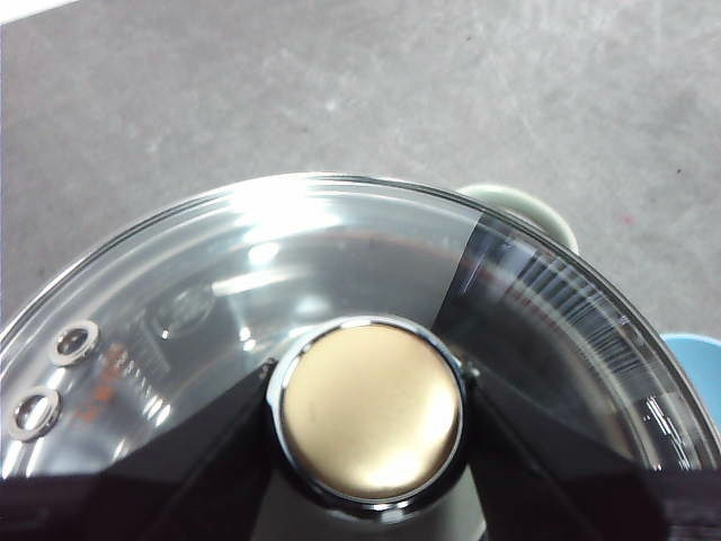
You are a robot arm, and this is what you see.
Which is the closer of the two, the surface at (x=456, y=496) or the surface at (x=23, y=219)? The surface at (x=456, y=496)
whats closer to the camera the surface at (x=273, y=143) or the surface at (x=459, y=507) The surface at (x=459, y=507)
What is the distance between the camera and the surface at (x=549, y=78) (m)? 0.503 m
How far apart are the surface at (x=337, y=249) and the surface at (x=549, y=78) in real space, point to point (m)? 0.394 m
Range to the surface at (x=213, y=30) (m)? 0.507 m
